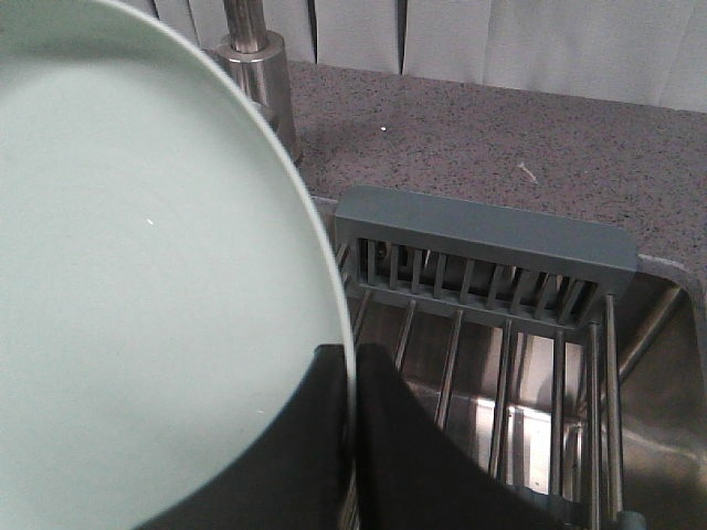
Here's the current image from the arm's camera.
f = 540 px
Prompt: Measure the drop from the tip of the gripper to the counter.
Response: The drop is 154 mm.

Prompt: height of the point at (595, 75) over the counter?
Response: Its height is 19 mm.

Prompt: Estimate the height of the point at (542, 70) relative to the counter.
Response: Its height is 17 mm.

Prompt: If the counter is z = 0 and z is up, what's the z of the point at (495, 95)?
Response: Its height is 0 mm.

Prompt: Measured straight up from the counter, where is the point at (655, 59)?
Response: Its height is 39 mm.

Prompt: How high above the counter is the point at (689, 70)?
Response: It's 32 mm up.

